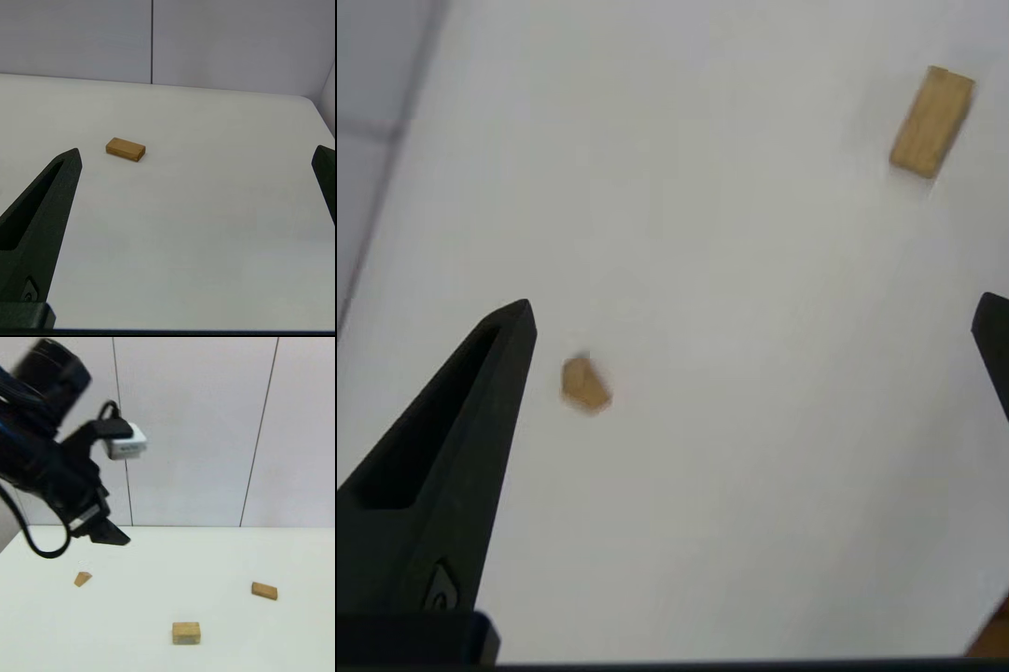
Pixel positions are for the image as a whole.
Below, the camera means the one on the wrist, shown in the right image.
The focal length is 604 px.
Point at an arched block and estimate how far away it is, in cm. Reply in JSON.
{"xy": [933, 122], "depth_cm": 36.4}
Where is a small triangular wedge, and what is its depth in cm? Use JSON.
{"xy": [585, 383], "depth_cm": 49.2}
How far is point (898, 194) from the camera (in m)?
0.41
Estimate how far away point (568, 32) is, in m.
0.46
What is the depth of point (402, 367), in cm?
54.6
